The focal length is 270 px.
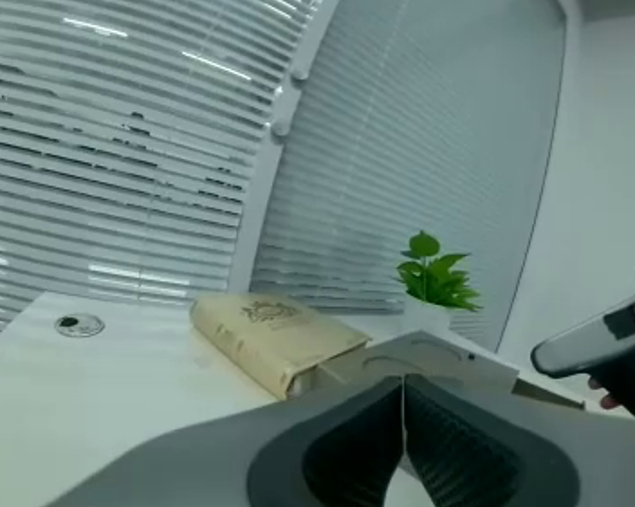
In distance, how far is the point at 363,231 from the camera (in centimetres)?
59.8

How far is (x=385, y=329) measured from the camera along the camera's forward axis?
1.850ft

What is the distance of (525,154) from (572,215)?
35.6 cm

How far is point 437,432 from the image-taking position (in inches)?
2.95

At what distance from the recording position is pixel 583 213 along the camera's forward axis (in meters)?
0.767

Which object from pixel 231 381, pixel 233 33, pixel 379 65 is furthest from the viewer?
pixel 379 65

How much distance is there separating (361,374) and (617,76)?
1686 millimetres

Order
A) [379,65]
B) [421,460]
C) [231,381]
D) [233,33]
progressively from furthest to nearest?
1. [379,65]
2. [233,33]
3. [231,381]
4. [421,460]

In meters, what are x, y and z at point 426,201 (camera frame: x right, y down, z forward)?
(0.274, -0.138, 0.650)

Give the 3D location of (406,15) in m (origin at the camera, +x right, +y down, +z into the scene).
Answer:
(0.170, -0.574, 0.503)

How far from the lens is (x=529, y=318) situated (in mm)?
915

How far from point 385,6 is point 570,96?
1.106 m

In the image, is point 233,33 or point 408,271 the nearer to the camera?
point 233,33

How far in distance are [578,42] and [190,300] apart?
200.1cm

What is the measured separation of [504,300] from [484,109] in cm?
77.0

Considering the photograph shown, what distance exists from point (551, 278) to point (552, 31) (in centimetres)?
121.2

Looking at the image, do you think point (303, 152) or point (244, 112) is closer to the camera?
point (244, 112)

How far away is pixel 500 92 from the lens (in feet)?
2.220

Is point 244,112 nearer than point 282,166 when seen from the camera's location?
Yes

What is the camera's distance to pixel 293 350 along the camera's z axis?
1.015 feet

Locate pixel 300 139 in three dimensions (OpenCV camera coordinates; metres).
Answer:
(-0.038, -0.210, 0.499)

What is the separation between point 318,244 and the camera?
1.849ft

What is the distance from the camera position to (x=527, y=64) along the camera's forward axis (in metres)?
0.705
